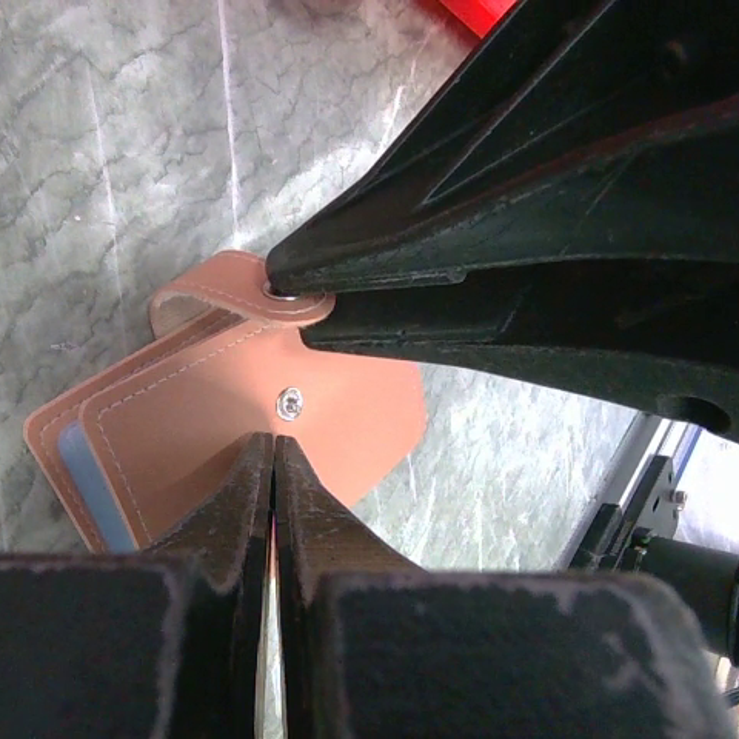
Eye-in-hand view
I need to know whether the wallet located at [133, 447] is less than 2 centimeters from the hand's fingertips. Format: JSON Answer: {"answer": false}
